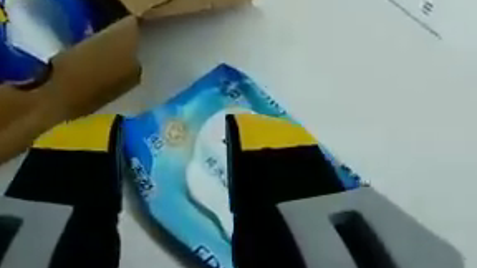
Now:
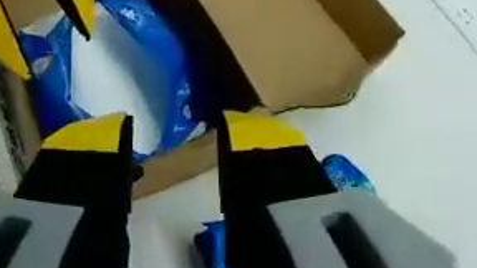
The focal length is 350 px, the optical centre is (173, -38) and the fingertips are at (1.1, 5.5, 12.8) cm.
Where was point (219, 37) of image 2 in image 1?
out of view
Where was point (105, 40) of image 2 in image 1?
[27, 7]
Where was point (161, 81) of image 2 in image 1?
[70, 26]
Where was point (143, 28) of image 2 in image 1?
out of view
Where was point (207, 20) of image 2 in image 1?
out of view
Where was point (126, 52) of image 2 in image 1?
[44, 11]
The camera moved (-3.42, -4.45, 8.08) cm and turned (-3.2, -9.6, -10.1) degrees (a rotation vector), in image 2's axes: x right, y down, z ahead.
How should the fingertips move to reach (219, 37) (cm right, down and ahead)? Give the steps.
Same point in image 1: out of view, so can't triangulate
Depth ≈ 17.4 cm
Right of the camera = (x - centre x) * depth / focal length = (219 - 173) * 17.4 / 350 = 2.3 cm
Down from the camera = (y - centre y) * depth / focal length = (37 - (-38)) * 17.4 / 350 = 3.7 cm
From the fingertips = (right, down, depth) - fingertips = (2.3, 3.7, 17.4) - (1.1, 5.5, 12.8) = (1.2, -1.8, 4.6) cm
Would the fingertips close on that exact spot? no
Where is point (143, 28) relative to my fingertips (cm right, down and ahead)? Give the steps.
Same point in image 1: out of view, so can't triangulate
Depth ≈ 20.7 cm
Right of the camera = (x - centre x) * depth / focal length = (143 - 173) * 20.7 / 350 = -1.8 cm
Down from the camera = (y - centre y) * depth / focal length = (28 - (-38)) * 20.7 / 350 = 3.9 cm
From the fingertips = (right, down, depth) - fingertips = (-1.8, 3.9, 20.7) - (1.1, 5.5, 12.8) = (-2.9, -1.6, 7.9) cm
Would the fingertips close on that exact spot? no
